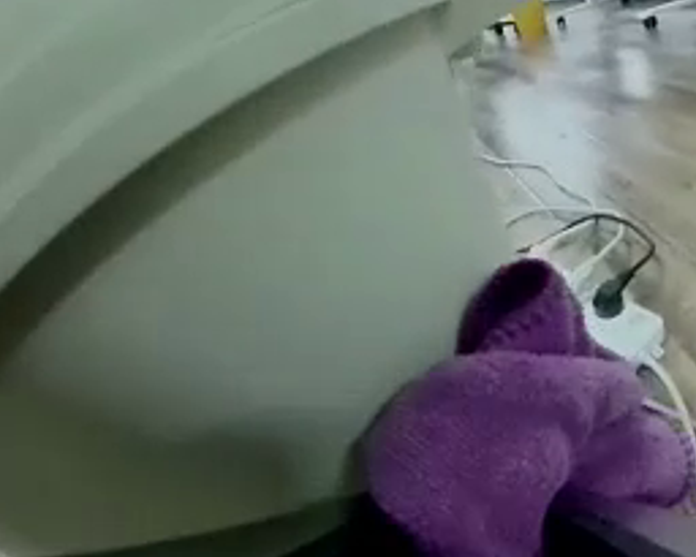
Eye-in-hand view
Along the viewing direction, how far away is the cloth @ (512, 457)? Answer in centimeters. 7.2 centimeters
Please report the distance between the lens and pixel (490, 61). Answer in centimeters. 193.2 centimeters
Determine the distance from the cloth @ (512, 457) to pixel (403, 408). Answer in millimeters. 25 millimeters
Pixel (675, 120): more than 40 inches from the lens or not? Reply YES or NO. NO
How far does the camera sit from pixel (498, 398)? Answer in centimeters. 7.7 centimeters
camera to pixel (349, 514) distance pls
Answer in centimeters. 8.3 centimeters
